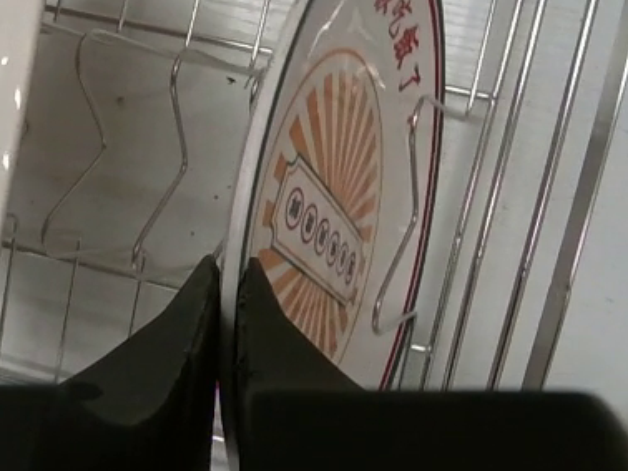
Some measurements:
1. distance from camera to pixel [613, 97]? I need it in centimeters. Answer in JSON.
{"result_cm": 29.2}
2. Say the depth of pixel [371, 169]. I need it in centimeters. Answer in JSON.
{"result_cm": 21.0}
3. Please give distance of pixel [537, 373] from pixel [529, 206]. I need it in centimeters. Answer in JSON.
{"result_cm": 7.6}
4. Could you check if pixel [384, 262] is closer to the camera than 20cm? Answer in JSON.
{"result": false}
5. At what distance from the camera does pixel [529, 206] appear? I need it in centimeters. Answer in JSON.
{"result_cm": 29.8}
